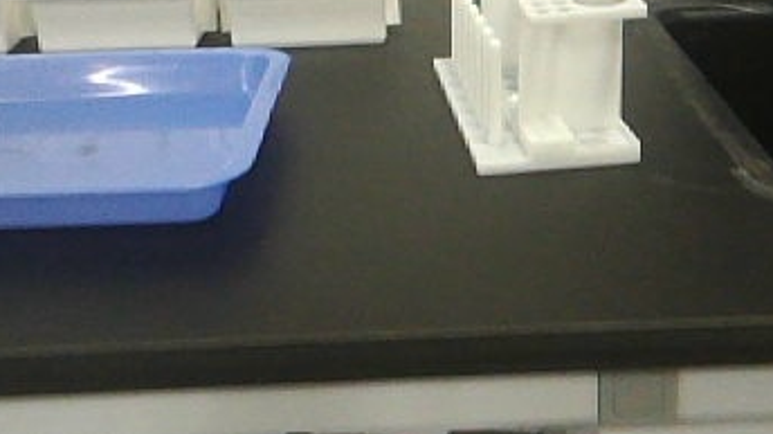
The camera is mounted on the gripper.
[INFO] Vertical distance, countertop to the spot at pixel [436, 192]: 0 centimeters.
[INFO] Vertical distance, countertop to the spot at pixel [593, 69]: 5 centimeters.
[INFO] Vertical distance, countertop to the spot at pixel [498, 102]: 3 centimeters.
